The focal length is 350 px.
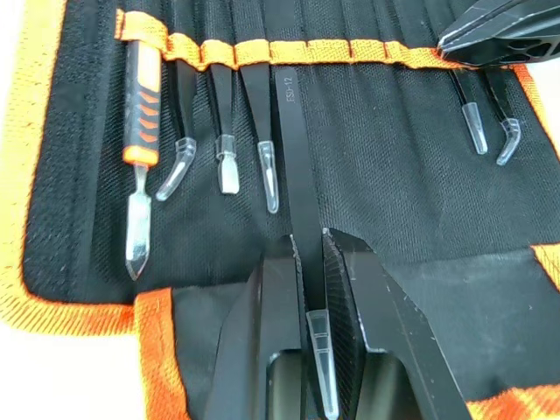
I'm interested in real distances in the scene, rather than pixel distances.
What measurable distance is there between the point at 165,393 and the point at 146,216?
2.05 inches

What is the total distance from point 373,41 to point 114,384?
16.2 cm

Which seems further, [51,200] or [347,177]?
[347,177]

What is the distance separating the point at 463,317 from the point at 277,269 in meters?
0.084

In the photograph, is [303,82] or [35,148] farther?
[303,82]

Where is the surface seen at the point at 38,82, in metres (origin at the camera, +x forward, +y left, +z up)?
(0.110, 0.079, 0.041)

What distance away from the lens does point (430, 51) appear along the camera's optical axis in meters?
0.156

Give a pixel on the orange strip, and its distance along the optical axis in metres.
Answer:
(350, 52), 0.146 metres

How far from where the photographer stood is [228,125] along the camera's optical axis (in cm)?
12.5

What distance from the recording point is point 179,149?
0.118 meters

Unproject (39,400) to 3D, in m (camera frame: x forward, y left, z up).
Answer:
(0.095, 0.067, -0.053)

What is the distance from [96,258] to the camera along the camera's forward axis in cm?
10.1

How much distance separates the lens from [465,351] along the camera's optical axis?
11.6cm

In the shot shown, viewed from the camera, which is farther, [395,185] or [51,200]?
[395,185]

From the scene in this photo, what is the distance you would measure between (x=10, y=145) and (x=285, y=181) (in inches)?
3.38

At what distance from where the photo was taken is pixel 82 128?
0.109 metres

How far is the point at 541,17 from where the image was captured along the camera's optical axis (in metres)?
0.137

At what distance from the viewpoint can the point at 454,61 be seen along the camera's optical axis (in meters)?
0.155

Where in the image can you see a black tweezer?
[293,149]
